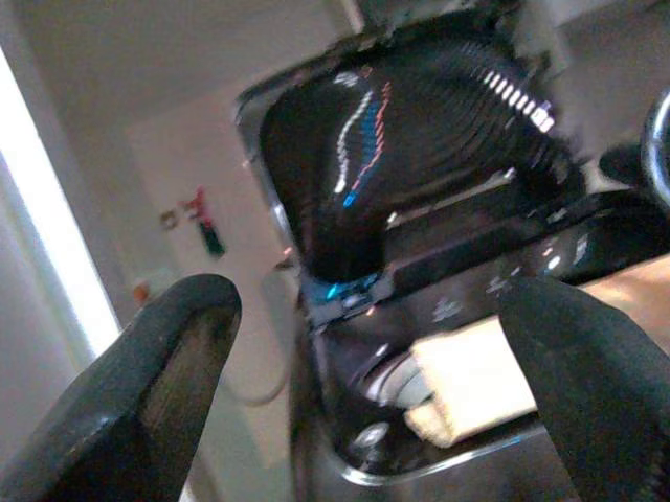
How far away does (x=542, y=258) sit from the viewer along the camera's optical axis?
0.657 meters

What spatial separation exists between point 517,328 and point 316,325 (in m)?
0.580

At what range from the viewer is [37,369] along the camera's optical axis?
0.197 meters

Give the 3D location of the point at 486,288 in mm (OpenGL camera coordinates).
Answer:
(233, -57, -668)

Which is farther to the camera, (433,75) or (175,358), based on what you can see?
(433,75)

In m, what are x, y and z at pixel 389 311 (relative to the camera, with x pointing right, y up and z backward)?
(0.080, -0.092, -0.659)

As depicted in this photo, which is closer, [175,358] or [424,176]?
[175,358]

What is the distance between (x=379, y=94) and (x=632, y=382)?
2.262ft

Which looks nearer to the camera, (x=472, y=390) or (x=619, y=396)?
(x=619, y=396)

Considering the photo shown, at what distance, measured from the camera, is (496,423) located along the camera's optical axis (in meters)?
0.276

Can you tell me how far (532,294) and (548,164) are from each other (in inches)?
26.48

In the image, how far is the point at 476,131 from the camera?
2.174 feet

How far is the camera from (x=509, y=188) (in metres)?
0.677

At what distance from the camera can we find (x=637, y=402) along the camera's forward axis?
0.060m

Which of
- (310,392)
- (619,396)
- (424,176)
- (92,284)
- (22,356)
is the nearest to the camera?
(619,396)

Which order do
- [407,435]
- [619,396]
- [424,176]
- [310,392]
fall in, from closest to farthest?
[619,396]
[407,435]
[310,392]
[424,176]

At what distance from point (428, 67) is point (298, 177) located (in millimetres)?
283

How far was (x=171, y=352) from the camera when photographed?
68 millimetres

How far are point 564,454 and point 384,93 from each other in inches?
26.83

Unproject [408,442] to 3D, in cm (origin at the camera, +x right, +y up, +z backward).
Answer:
(5.0, -13.5, -30.0)

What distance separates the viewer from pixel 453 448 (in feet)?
0.913

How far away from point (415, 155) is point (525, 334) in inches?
23.58

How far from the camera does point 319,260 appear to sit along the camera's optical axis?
666 millimetres
